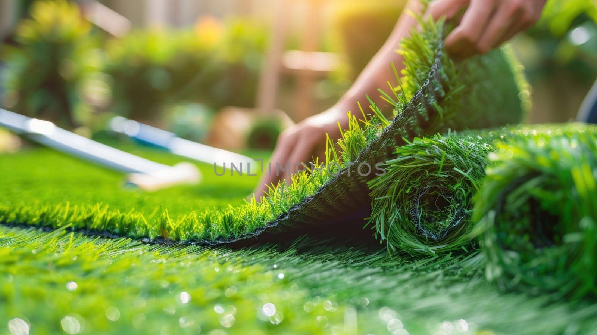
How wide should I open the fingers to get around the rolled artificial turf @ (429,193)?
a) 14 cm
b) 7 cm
a)
